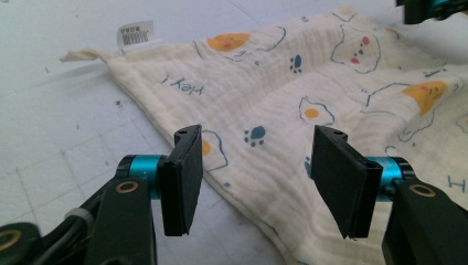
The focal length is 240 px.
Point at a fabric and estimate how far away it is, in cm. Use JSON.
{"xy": [326, 69], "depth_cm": 21.7}
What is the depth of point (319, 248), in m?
0.12
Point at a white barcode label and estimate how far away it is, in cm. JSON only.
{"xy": [135, 33], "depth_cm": 19.8}
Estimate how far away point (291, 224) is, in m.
0.12
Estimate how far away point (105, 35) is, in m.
0.19
